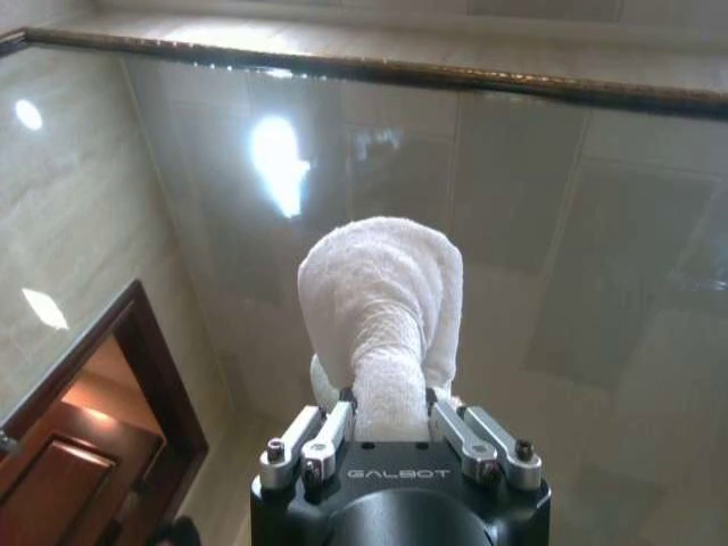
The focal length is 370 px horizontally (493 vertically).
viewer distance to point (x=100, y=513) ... 1.472 meters
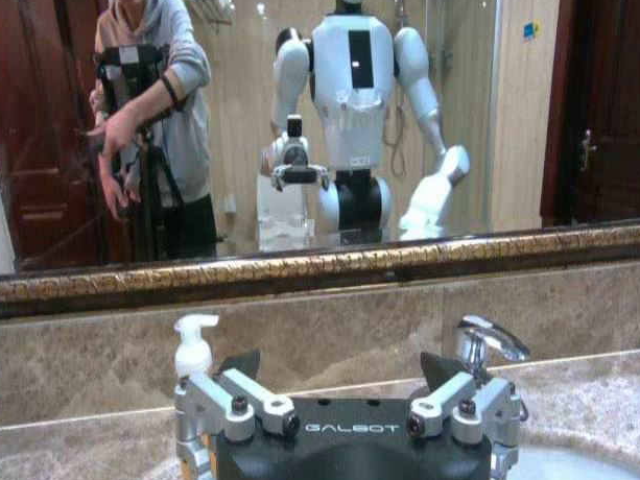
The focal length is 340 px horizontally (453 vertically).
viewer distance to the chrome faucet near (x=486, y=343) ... 0.404 meters
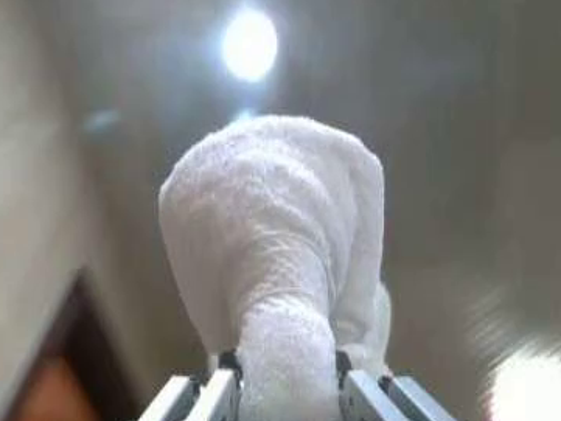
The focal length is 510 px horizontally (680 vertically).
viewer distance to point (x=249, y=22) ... 1.100 meters
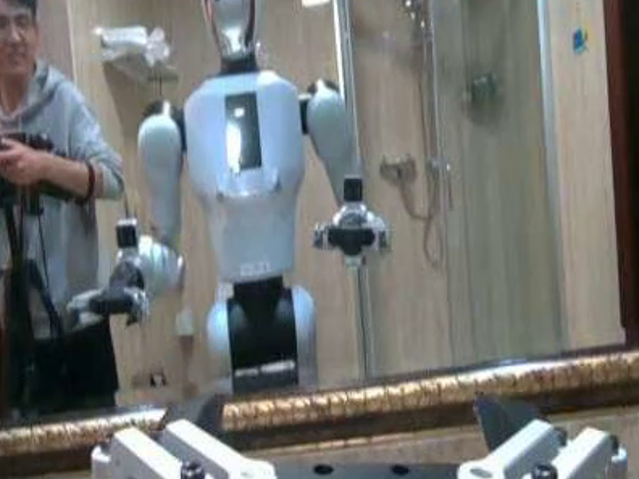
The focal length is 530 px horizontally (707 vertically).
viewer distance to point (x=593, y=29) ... 1.757 meters
